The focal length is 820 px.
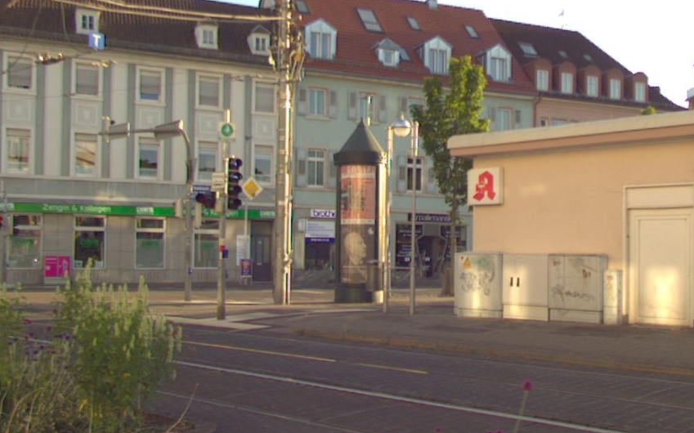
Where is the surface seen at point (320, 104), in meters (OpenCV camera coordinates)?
(-1.41, -5.97, 45.14)

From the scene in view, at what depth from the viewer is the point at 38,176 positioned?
3935 centimetres

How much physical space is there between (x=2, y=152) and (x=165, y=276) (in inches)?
366

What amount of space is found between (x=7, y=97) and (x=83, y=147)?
3.90m

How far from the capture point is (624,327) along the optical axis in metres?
15.6

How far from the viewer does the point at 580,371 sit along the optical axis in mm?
10165

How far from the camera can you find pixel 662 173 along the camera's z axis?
15404 mm

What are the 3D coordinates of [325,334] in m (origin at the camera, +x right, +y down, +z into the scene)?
(-0.34, 1.97, 14.00)

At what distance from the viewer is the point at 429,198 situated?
46646mm

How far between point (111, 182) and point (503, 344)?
1210 inches

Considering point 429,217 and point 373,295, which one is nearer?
point 373,295

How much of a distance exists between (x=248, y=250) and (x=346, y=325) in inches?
1055

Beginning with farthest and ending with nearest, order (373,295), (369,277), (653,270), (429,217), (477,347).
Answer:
(429,217)
(373,295)
(369,277)
(653,270)
(477,347)

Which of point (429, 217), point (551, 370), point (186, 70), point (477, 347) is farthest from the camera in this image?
point (429, 217)

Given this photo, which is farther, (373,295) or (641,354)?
(373,295)

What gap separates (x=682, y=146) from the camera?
15159mm

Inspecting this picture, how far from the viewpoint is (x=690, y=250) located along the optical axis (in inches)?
595

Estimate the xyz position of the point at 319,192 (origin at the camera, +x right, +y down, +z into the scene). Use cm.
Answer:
(-141, -125, 4425)

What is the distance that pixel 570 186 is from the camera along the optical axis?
55.2 ft

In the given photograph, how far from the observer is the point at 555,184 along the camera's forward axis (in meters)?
17.0

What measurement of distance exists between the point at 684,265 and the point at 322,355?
7.75 meters

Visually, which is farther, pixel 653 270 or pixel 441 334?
pixel 653 270

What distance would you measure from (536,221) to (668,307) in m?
3.33
